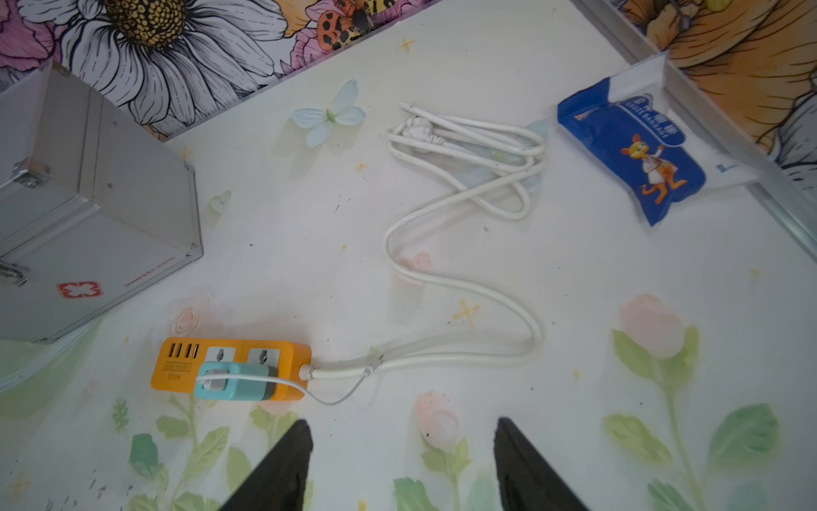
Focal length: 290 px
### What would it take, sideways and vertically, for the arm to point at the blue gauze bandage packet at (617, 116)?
right by 0.194 m, up by 0.087 m

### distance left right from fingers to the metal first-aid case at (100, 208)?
left by 0.292 m

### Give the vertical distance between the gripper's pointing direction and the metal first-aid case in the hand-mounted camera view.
up by 0.013 m

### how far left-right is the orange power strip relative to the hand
left by 0.221 m

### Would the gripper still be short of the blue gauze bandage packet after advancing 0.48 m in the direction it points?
nope

